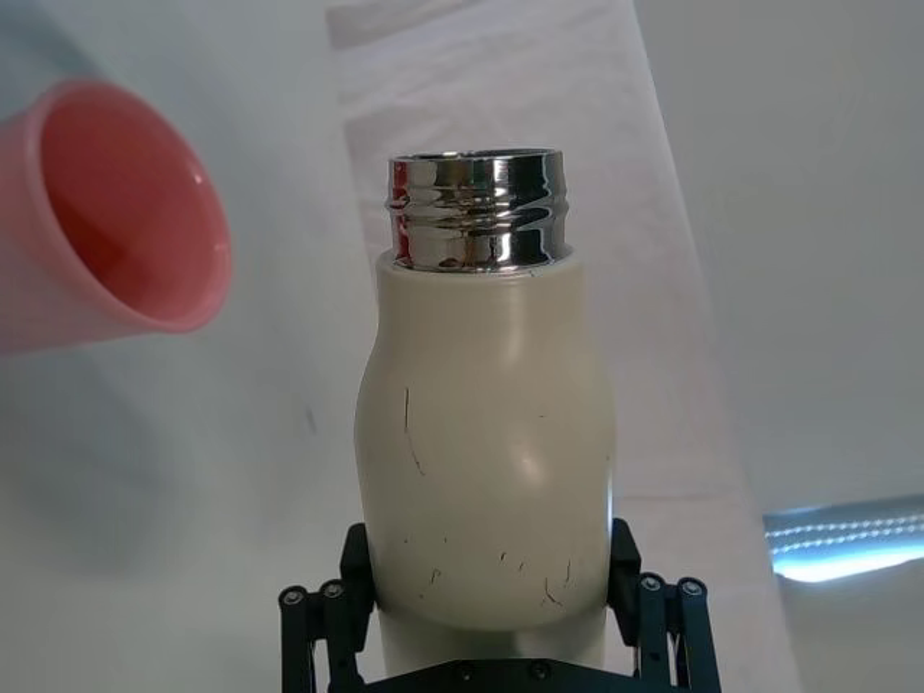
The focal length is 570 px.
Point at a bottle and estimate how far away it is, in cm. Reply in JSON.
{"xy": [485, 429], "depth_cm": 11.9}
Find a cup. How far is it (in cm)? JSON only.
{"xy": [113, 230], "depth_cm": 18.3}
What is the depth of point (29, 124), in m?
0.123
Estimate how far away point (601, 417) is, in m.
0.132
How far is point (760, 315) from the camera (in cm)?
69.4
